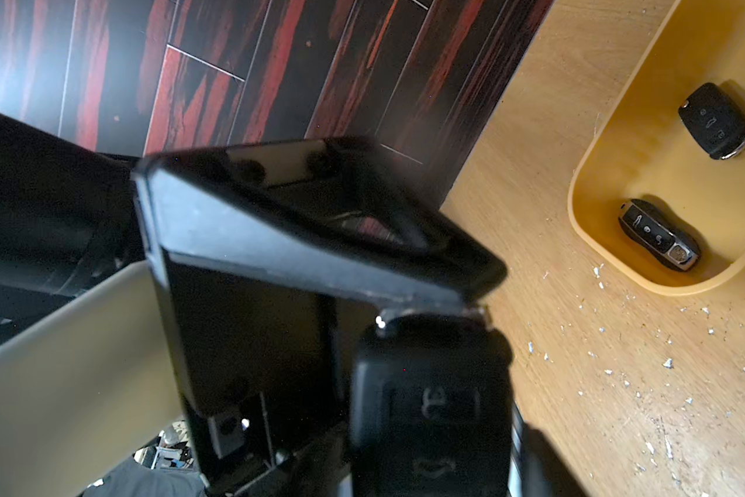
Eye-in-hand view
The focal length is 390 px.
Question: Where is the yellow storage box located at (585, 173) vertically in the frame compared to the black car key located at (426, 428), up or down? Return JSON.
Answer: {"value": "up"}

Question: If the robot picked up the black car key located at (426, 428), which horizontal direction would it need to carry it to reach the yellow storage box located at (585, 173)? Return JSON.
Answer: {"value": "right"}

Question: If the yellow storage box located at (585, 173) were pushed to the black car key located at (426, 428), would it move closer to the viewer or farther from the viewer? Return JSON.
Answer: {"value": "closer"}

